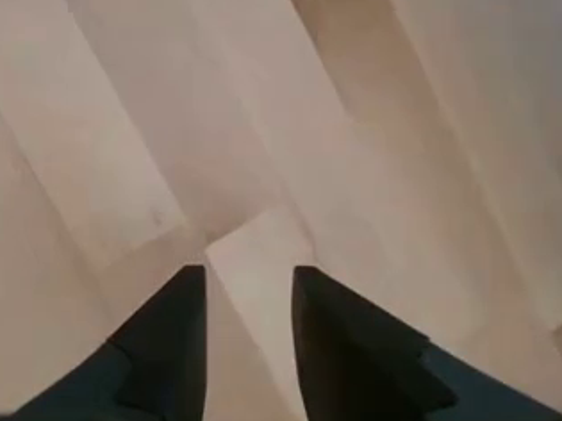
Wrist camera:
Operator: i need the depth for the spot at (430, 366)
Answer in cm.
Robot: 7.0 cm
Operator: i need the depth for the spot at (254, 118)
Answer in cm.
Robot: 26.8 cm
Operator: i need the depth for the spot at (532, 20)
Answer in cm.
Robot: 32.2 cm
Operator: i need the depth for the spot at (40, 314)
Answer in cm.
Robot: 23.6 cm
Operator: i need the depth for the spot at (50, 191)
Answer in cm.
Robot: 23.6 cm
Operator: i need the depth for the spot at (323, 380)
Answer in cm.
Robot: 9.2 cm
